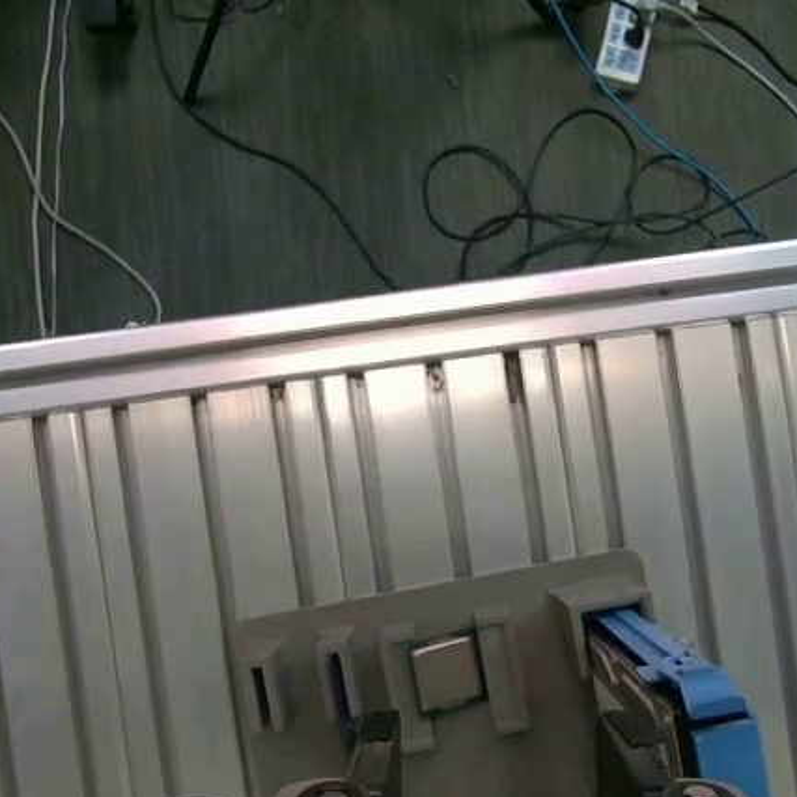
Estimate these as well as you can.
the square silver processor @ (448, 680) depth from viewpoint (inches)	14.1
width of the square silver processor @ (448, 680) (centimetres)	3.1
